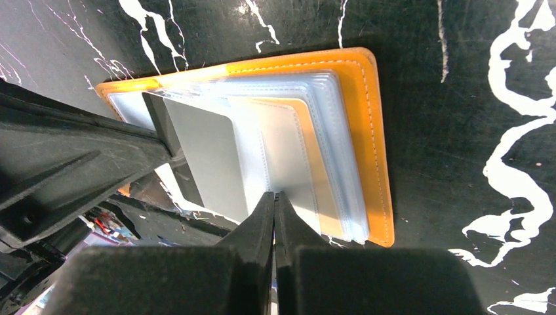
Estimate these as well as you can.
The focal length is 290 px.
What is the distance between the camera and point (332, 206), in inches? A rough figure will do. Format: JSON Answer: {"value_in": 5}
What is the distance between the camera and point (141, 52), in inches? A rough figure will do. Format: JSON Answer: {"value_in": 5}
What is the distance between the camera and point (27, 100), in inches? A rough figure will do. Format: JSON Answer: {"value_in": 5}
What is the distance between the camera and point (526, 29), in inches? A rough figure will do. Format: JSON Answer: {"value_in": 3}
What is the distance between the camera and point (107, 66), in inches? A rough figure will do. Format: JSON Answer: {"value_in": 6}
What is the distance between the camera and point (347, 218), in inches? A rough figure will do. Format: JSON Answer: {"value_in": 5}
